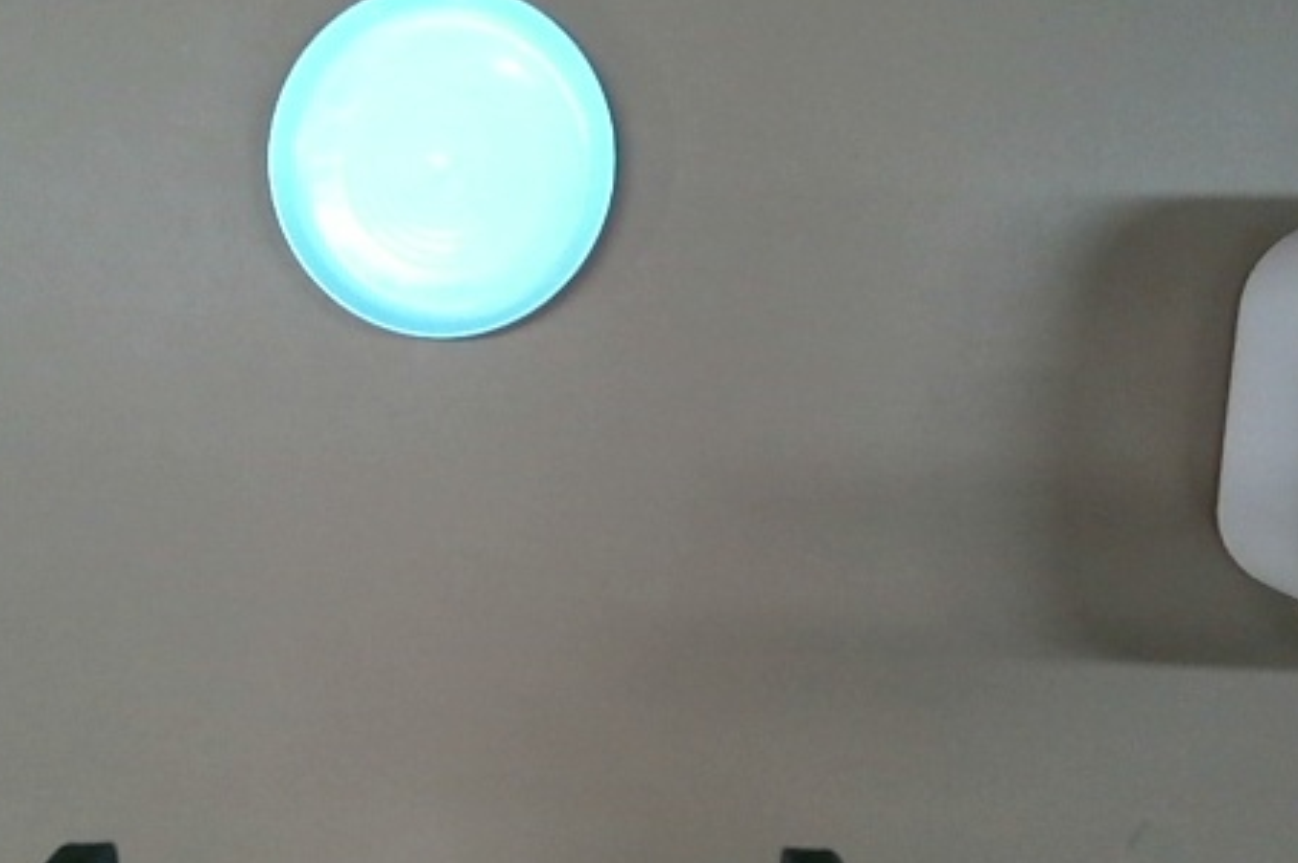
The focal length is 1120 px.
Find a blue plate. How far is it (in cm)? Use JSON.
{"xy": [441, 153], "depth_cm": 60.3}
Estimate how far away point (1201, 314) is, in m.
0.600
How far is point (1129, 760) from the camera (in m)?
0.633
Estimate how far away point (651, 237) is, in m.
0.609
